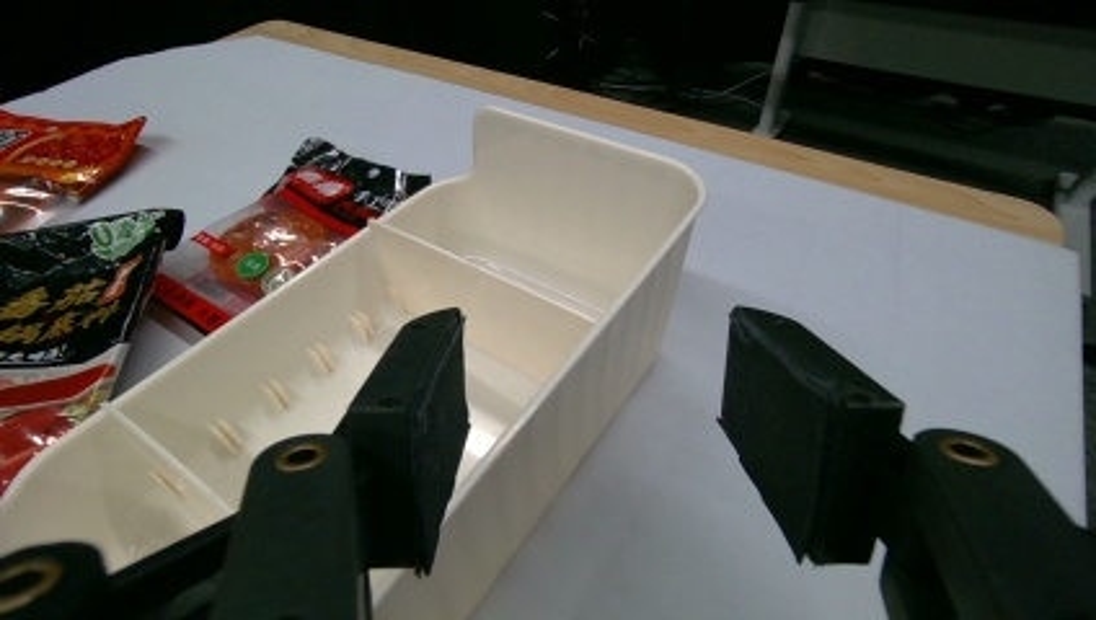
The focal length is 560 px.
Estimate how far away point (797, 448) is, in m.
0.077
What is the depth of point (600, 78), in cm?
200.5
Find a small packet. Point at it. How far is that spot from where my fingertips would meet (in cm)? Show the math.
Where the fingertips would meet: at (591, 353), depth: about 11.2 cm
Small packet: at (337, 189), depth: about 35.9 cm
Ahead = object depth - fingertip depth = 35.9 - 11.2 = 24.7 cm
Right of the fingertips: about -14.3 cm
Down from the fingertips: about -8.7 cm
Total distance = sqrt(ahead^2 + right^2 + down^2) = sqrt(24.7^2 + (-14.3)^2 + (-8.7)^2) = 29.8 cm
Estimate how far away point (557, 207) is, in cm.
27.0
